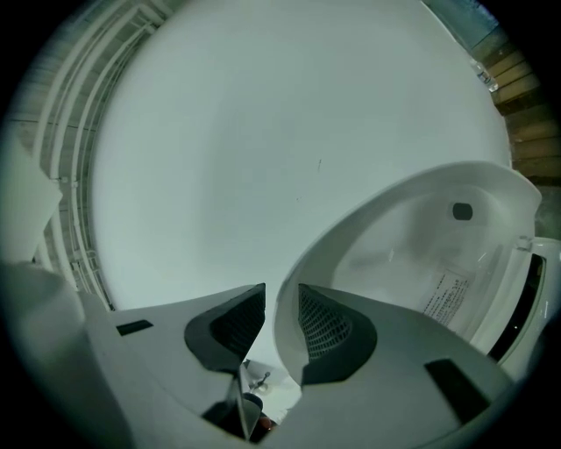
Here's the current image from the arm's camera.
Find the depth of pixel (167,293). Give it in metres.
0.314

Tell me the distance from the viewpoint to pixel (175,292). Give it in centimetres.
30.6

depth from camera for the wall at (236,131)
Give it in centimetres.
21.6

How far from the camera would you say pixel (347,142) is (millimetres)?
189

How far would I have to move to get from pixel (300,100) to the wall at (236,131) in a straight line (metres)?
0.132

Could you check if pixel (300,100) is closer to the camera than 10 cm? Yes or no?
no

